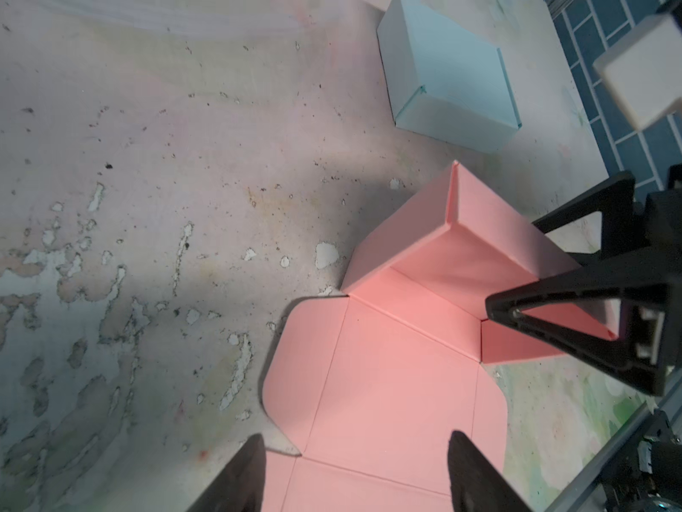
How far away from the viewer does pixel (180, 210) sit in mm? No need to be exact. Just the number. 182
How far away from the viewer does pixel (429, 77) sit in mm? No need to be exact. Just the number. 269
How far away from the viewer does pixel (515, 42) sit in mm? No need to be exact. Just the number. 495
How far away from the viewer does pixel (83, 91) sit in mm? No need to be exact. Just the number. 180
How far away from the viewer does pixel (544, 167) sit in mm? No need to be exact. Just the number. 427
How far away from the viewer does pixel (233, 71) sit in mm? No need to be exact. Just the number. 229
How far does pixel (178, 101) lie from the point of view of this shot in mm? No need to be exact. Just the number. 203
